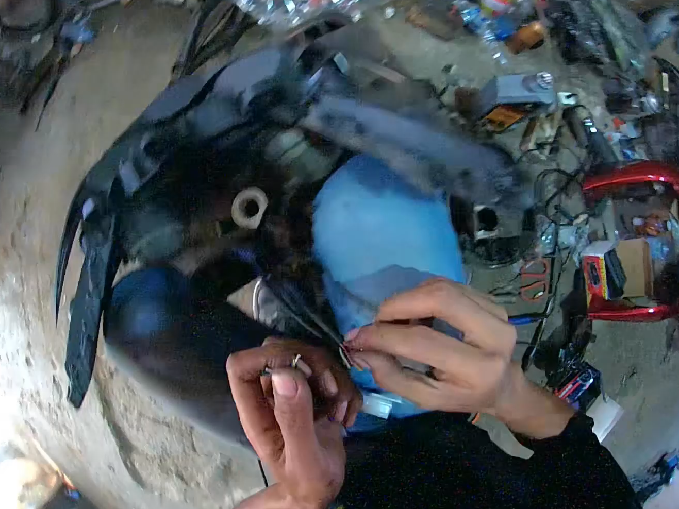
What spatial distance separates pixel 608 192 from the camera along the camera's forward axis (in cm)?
62.7

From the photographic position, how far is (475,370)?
0.163m

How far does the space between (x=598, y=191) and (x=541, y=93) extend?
1.333ft

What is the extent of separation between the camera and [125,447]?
73.7 centimetres

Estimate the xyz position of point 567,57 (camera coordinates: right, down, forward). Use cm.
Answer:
(62.0, -53.5, 55.9)

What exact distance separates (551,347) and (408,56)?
2.626 ft

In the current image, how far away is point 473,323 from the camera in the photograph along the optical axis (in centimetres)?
17.3

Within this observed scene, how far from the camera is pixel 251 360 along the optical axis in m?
0.171

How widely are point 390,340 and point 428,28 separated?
2.362 feet

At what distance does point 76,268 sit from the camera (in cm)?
19.7

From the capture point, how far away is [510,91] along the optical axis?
0.442 metres

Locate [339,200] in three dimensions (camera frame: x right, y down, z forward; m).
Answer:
(0.000, -0.039, 0.225)

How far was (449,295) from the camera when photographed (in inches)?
6.82

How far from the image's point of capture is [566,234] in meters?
0.633

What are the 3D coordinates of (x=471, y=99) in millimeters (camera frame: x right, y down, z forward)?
(296, -347, 602)
